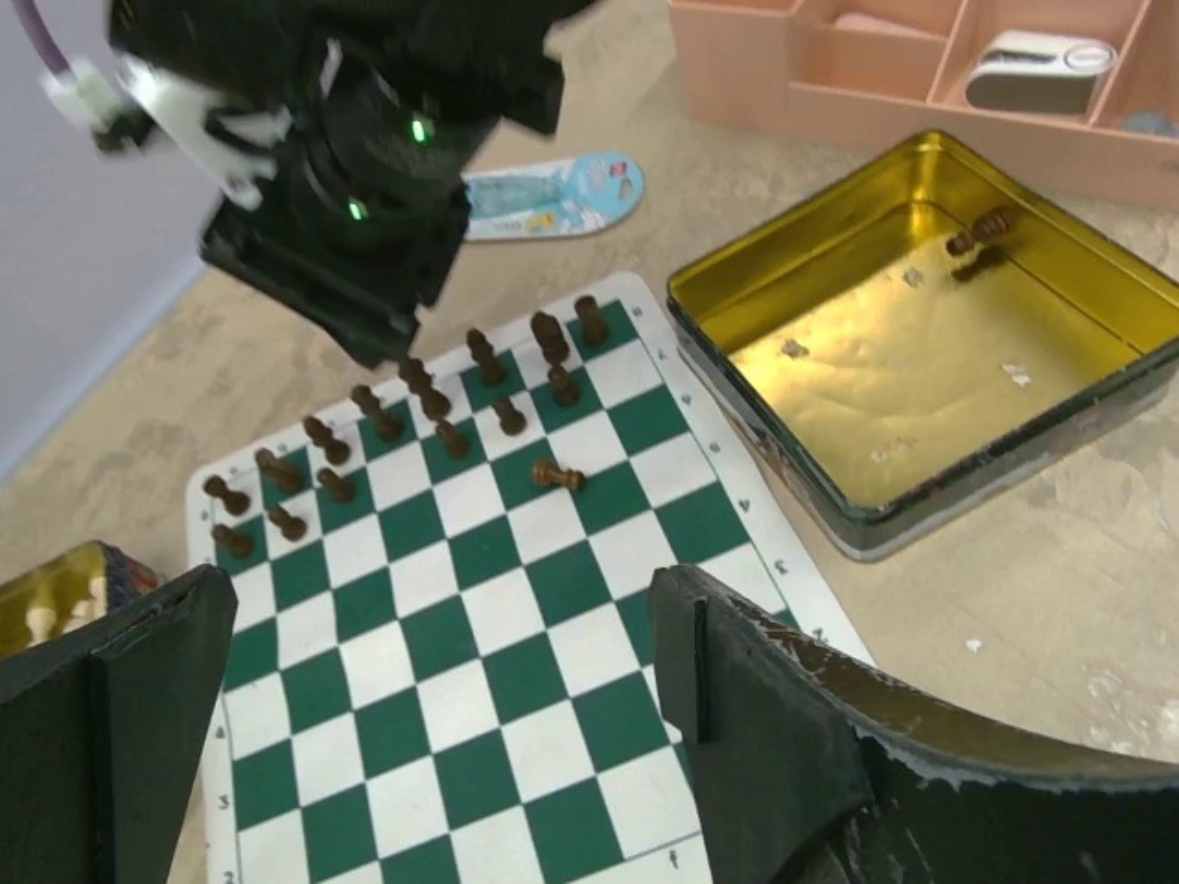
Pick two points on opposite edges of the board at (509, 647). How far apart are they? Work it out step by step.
Real size ≈ 33.3 cm
Edge pixels: (204, 790), (785, 519)
Size in pixels = √((785 - 204)² + (790 - 519)²) = 641 px
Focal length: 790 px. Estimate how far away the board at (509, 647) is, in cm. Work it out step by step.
Distance = focal length × real size / size in pixels = 790 × 33.3 / 641 = 41.0 cm
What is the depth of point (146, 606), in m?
0.114
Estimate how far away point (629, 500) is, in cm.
42.1
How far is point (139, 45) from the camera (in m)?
0.230
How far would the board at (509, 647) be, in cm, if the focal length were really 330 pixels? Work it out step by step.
Distance = focal length × real size / size in pixels = 330 × 33.3 / 641 = 17.1 cm
